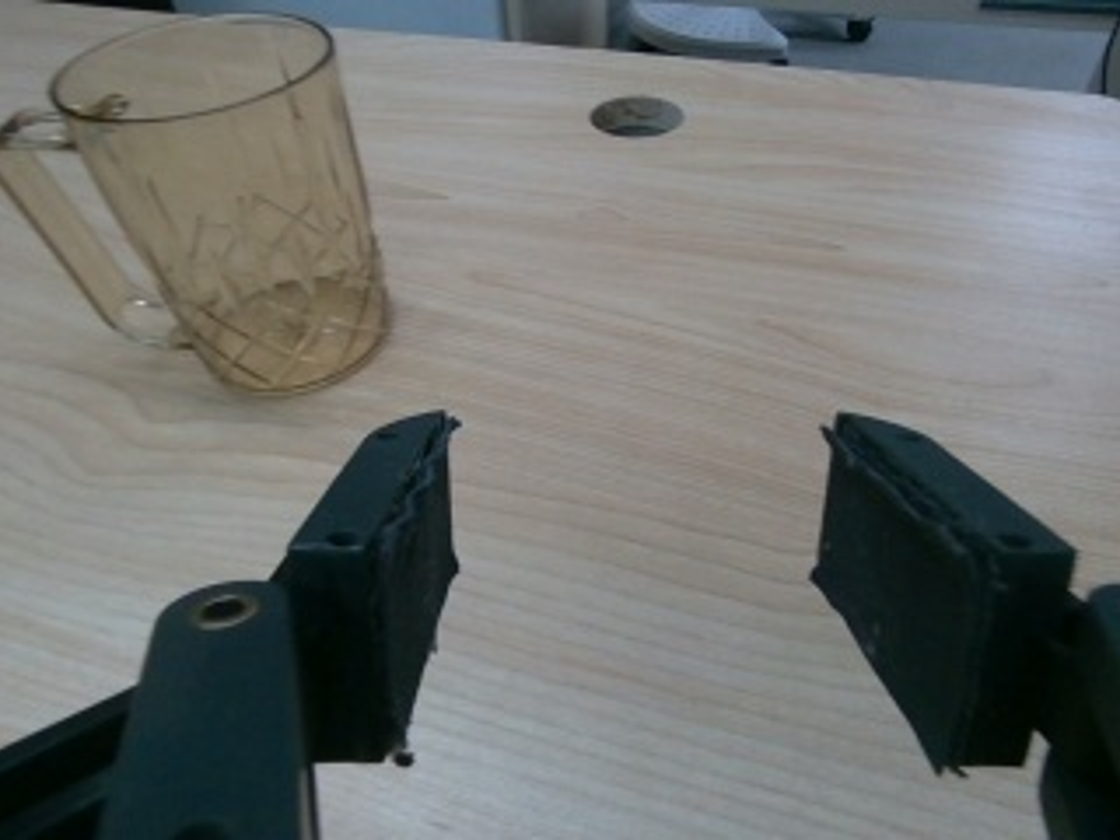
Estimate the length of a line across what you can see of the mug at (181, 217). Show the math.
Actual size: about 10.3 cm
Opposite edges: (50, 246), (361, 178)
Size in pixels = sqrt((361 - 50)^2 + (246 - 178)^2) = 318 px
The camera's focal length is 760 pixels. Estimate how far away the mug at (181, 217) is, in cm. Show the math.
Distance from the camera = focal length * actual size / size in pixels = 760 * 10.3 / 318 = 24.6 cm
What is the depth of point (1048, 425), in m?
0.24
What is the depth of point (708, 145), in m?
0.38
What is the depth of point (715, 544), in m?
0.21
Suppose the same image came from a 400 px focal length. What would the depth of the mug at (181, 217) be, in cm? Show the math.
Distance from the camera = focal length * actual size / size in pixels = 400 * 10.3 / 318 = 13.0 cm
